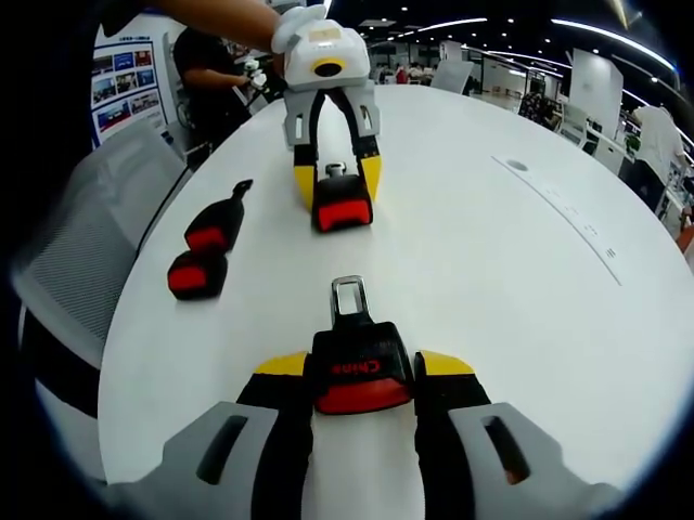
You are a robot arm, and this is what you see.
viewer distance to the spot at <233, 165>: 38 cm.
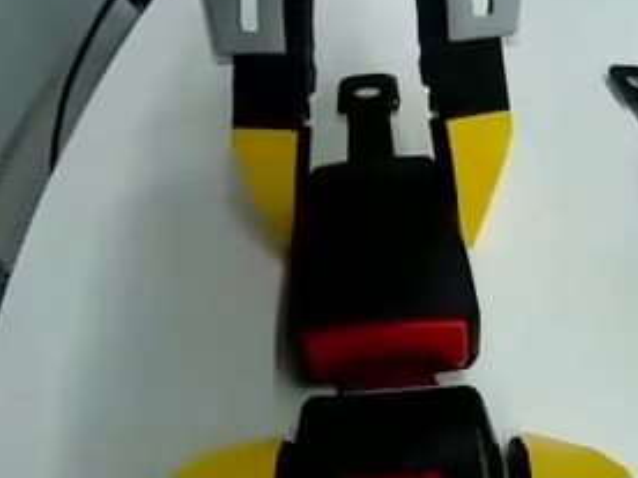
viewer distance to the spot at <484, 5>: 13 cm.
